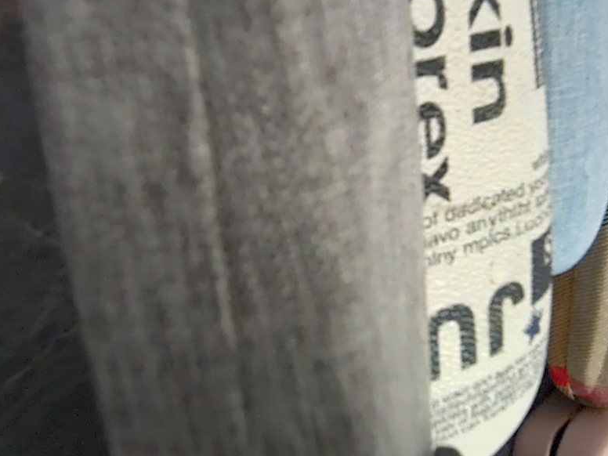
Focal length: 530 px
1. How far does the spot at pixel (x=586, y=313) lie from the point of view of this shot? Use a full sentence.
The spot at pixel (x=586, y=313) appears at a camera distance of 18.9 centimeters.
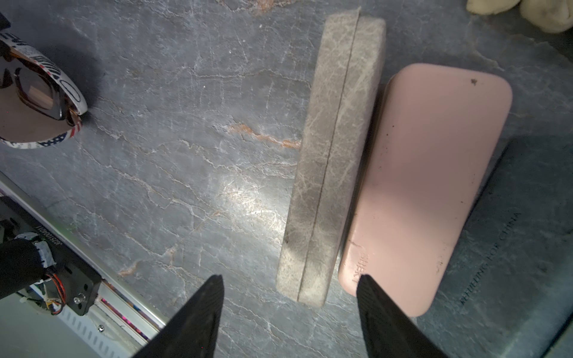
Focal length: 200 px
2. How far does the spot at pixel (x=253, y=192) lie from the point of view of this shot? Use a full sentence.
The spot at pixel (x=253, y=192) appears at a camera distance of 19.7 centimeters.
